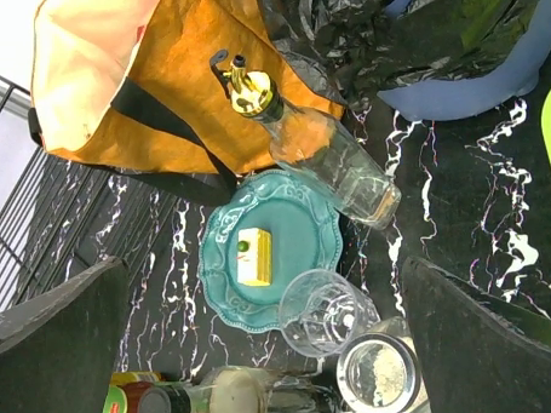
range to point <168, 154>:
0.587 m
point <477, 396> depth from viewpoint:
0.095 m
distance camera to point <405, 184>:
0.543 m
